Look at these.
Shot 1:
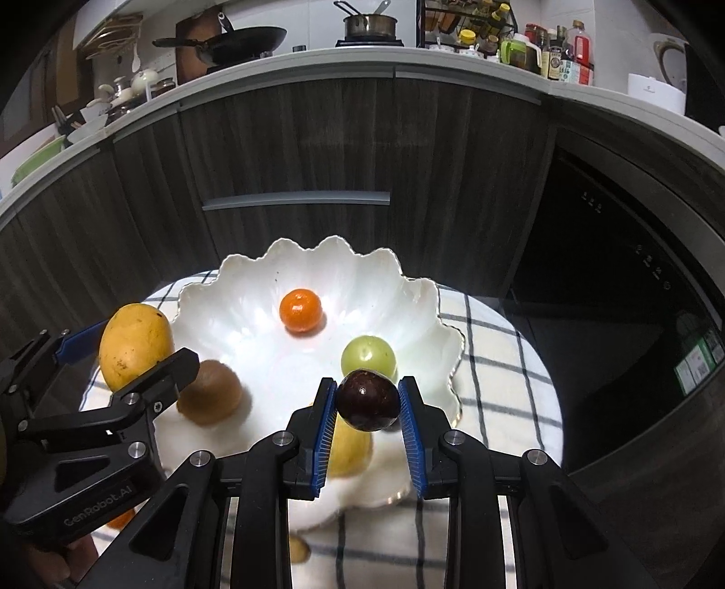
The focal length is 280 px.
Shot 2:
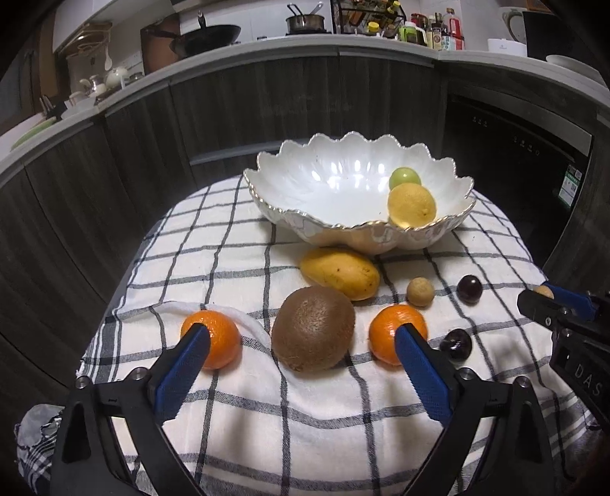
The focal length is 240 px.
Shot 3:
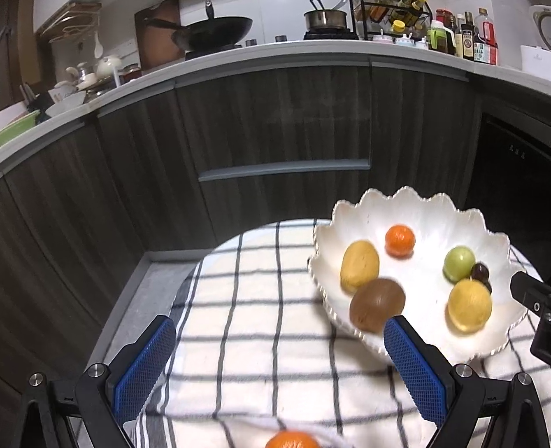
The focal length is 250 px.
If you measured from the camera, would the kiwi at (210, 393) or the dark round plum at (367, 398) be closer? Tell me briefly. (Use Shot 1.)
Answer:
That would be the dark round plum.
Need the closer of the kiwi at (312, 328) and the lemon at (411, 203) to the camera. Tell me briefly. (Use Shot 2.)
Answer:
The kiwi is nearer.
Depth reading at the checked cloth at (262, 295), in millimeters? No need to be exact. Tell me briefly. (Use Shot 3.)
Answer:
Estimated at 324 mm.
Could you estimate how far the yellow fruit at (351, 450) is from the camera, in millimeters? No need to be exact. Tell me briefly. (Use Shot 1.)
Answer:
Somewhere near 171 mm.
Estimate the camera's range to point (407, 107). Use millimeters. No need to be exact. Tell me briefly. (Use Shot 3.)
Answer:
Approximately 659 mm.
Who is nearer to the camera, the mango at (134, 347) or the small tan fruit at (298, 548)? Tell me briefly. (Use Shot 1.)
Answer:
the mango
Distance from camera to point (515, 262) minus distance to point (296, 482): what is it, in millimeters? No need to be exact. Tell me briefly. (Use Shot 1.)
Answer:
It's 710 mm farther away.
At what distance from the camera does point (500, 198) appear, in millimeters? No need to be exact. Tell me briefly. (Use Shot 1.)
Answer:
Estimated at 650 mm.
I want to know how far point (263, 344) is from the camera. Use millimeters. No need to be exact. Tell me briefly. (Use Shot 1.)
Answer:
About 289 mm.
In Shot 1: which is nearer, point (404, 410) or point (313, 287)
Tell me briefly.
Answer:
That's point (404, 410).
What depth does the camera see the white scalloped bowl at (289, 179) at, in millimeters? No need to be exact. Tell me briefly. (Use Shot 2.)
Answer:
Somewhere near 338 mm.
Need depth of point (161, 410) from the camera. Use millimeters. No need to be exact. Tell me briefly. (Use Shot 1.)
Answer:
91 mm or so.
